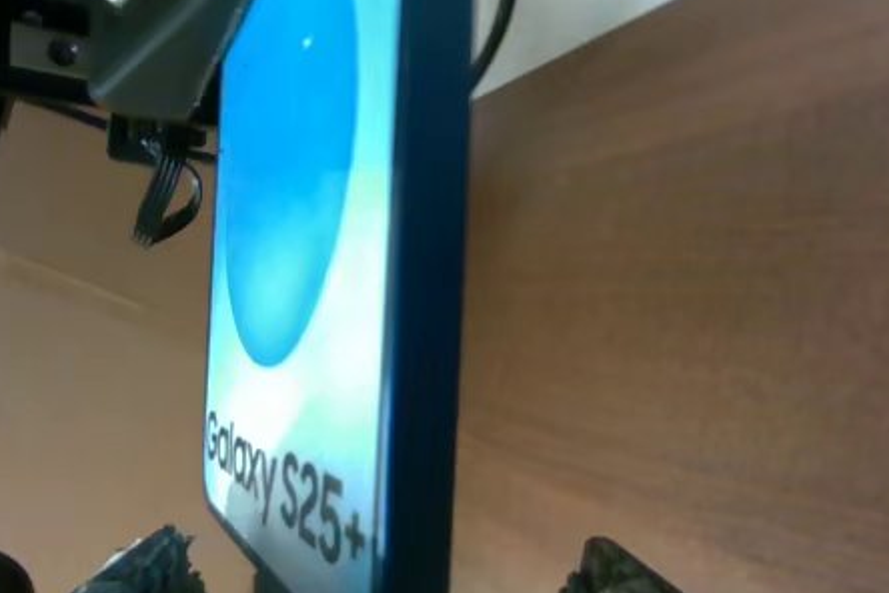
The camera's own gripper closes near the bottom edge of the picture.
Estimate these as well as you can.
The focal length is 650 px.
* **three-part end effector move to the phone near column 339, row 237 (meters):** left 0.005, up 0.052, back 0.009
